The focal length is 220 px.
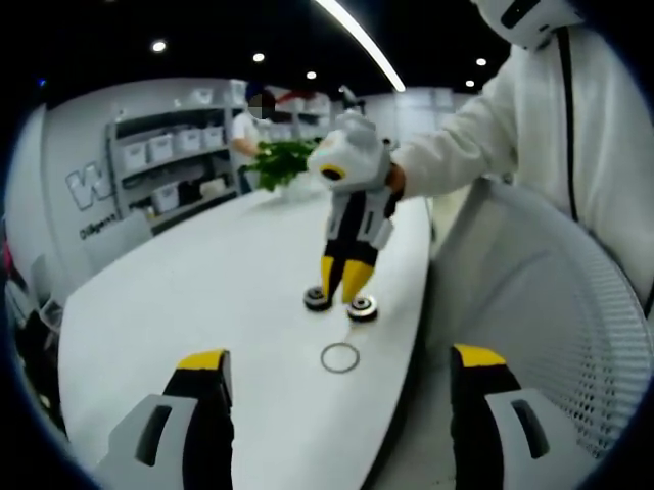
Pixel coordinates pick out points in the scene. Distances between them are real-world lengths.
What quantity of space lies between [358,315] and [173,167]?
2938 millimetres

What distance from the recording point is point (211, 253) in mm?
545

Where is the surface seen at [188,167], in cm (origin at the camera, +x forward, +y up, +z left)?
(225.1, 109.3, 191.8)

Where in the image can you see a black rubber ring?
[339, 358]

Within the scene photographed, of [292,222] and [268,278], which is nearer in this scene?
[268,278]

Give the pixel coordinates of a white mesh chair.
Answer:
(542,306)

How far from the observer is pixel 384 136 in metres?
4.65

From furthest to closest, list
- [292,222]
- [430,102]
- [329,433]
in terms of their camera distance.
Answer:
[430,102]
[292,222]
[329,433]

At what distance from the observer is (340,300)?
0.33 metres

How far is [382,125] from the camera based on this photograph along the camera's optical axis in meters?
4.57

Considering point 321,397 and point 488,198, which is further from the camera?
point 488,198

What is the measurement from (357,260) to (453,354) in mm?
139

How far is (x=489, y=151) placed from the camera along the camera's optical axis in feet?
0.79

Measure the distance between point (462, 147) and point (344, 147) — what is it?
0.19 m

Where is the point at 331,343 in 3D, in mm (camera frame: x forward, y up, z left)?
(253, -116, 3)

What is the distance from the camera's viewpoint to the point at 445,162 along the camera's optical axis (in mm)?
248

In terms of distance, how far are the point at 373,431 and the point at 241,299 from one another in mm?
295

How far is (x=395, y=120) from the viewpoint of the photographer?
4414 millimetres

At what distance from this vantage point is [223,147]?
202.0 centimetres
